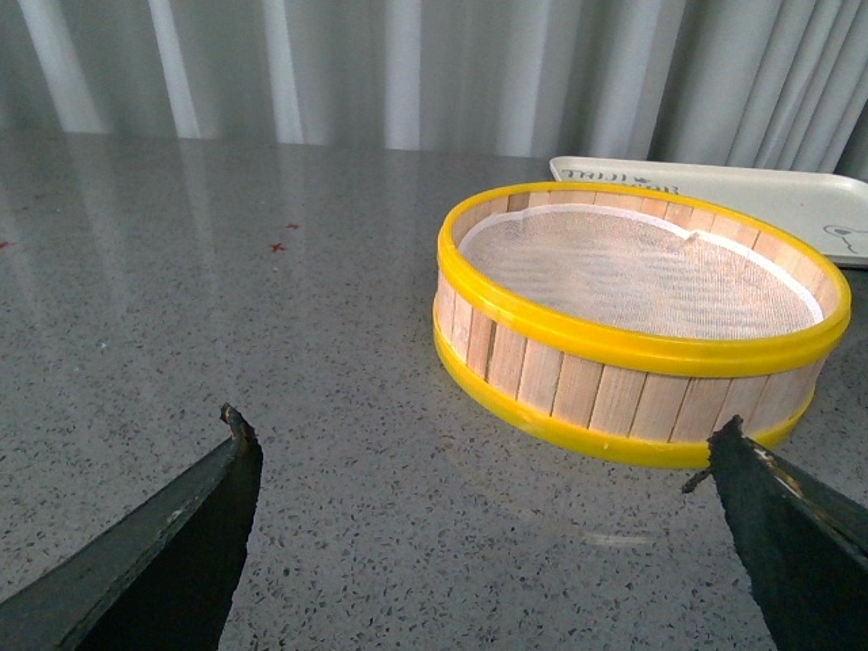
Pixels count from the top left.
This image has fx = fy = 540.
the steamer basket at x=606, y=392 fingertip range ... 151 millimeters
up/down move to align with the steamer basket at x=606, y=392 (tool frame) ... down by 71 millimeters
